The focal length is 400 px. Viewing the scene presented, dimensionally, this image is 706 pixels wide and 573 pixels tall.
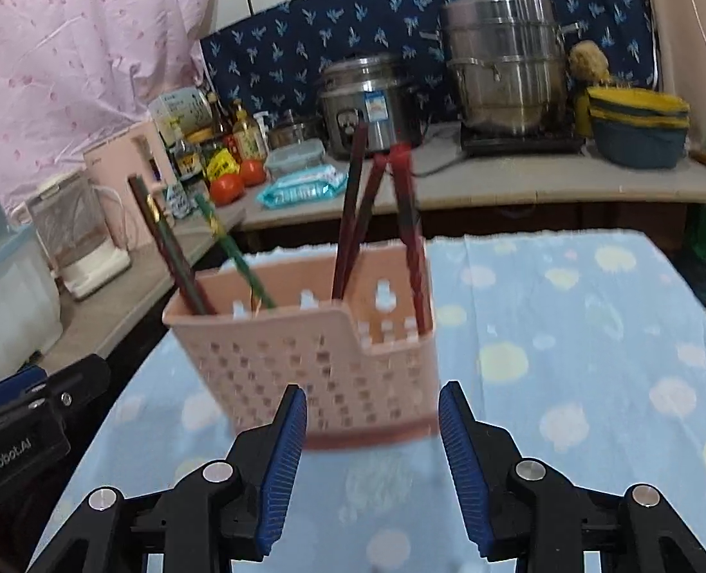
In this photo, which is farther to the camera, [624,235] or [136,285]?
[136,285]

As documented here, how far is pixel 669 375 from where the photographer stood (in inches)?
10.83

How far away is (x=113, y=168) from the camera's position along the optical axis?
2.201 ft

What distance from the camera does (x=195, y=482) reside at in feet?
0.234

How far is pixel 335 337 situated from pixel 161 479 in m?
0.230

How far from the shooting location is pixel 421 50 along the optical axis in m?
1.025

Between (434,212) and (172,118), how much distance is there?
0.896m

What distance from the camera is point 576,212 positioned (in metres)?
0.705

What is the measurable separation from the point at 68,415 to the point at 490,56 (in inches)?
34.25

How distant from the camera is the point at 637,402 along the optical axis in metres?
0.266

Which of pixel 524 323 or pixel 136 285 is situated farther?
pixel 136 285

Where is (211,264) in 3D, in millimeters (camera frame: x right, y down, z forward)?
(-260, -41, 701)

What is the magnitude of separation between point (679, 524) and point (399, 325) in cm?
26.7

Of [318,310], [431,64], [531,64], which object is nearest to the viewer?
[318,310]

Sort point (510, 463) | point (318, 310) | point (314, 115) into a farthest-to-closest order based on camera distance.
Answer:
1. point (314, 115)
2. point (318, 310)
3. point (510, 463)

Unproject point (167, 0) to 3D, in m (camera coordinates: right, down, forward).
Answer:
(-0.582, -0.883, 0.896)

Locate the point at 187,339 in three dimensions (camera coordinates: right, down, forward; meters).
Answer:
(-0.117, 0.037, 0.264)

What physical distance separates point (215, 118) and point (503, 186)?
924 millimetres

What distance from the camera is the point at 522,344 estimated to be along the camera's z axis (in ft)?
1.190

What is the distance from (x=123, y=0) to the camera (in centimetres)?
79.5

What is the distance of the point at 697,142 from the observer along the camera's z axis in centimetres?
75.6

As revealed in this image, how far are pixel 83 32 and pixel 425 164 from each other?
960mm

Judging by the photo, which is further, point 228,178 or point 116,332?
point 228,178
